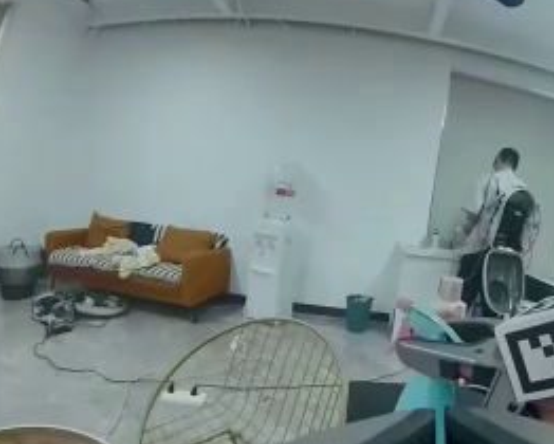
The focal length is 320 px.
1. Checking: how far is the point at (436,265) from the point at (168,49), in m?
Approximately 3.316m.
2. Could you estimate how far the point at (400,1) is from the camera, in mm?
Approximately 2370mm.
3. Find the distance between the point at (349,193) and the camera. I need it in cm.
Approximately 283.8cm.
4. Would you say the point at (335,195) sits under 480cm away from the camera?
Yes.
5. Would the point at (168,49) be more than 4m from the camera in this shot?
No.
